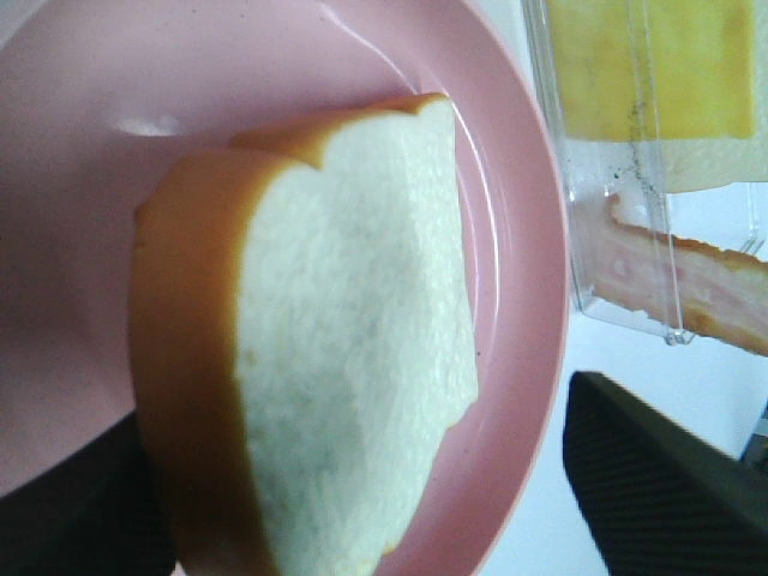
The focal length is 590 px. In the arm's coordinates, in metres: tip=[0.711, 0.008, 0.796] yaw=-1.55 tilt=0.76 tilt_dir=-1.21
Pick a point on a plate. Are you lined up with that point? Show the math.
Plate: at (510, 240)
Going straight down, the gripper lands at: (235, 353)
Offset right in the picture: about 0.114 m
Offset up in the picture: about 0.027 m
Picture right, in the arm's axes = (cos(yaw), sin(yaw)) = (cos(-1.55), sin(-1.55)) = (0.021, -1.000)
Picture up, in the arm's axes = (-sin(yaw), cos(yaw)) = (1.000, 0.021)
Move = offset right * picture right + offset up * picture up = 0.114 * (0.021, -1.000) + 0.027 * (1.000, 0.021) = (0.029, -0.113) m
Goal = tip + move = (0.711, 0.008) + (0.029, -0.113) = (0.740, -0.105) m
Length of the move = sqrt(0.029^2 + (-0.113)^2) = 0.117 m
Lined up (within 0.02 m)? 0.117 >= 0.02, so no
